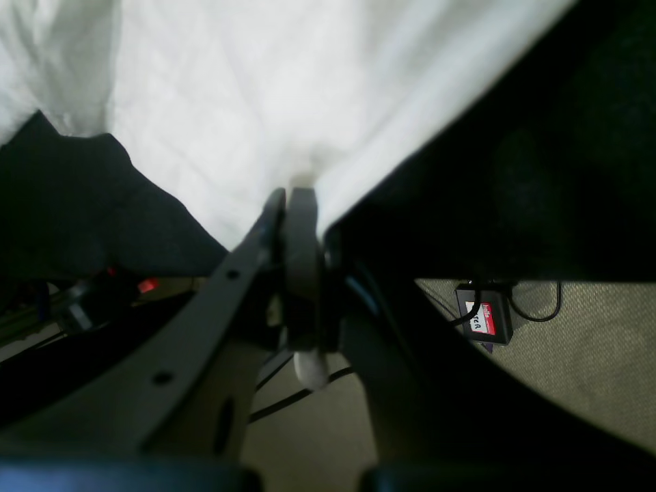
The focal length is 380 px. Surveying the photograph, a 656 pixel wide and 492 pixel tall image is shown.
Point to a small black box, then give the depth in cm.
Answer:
[485, 316], 83.5 cm

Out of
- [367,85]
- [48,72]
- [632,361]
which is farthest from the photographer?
[632,361]

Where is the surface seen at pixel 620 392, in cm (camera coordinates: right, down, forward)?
(56.2, 28.2, 74.2)

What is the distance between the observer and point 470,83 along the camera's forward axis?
0.249 ft

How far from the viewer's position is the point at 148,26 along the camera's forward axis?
0.397ft

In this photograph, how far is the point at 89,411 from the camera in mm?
49

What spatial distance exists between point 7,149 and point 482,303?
82.4cm

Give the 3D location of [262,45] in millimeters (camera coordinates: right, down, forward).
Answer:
(-18, -54, 99)

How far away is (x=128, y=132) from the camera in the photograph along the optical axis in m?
0.15

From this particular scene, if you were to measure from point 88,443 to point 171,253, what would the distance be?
0.454 ft

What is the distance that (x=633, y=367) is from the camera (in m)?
0.72

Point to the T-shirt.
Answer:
[255, 102]

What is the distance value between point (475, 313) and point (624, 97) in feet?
2.74

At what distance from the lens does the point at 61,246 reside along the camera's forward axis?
0.837 ft

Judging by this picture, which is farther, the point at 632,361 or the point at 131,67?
the point at 632,361

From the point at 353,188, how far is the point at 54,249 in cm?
27.6

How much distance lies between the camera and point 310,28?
9.0cm

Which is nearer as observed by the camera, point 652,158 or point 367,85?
point 652,158

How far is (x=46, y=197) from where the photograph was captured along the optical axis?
0.24m
